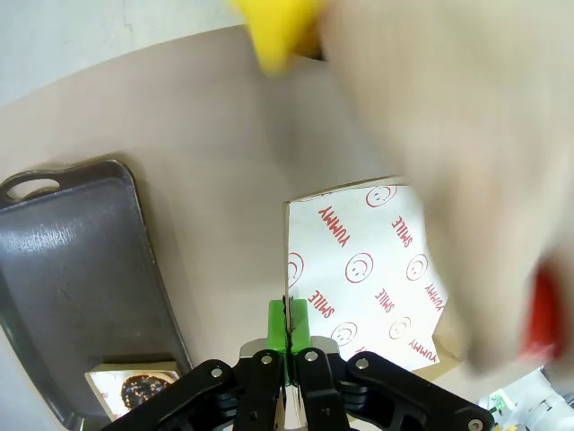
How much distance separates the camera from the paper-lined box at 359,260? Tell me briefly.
150 mm.

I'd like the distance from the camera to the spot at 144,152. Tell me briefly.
Looks like 301 mm.

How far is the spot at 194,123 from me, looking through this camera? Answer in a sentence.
The spot at 194,123 sits about 299 mm away.

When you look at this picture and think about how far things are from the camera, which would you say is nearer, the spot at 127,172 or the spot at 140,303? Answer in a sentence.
It looks like the spot at 127,172 is nearer.

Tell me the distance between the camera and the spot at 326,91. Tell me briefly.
301 mm, roughly.

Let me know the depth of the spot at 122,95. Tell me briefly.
About 285 mm from the camera.

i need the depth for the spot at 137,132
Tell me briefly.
Estimated at 295 mm.

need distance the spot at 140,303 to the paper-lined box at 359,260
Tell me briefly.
Roughly 284 mm in a straight line.

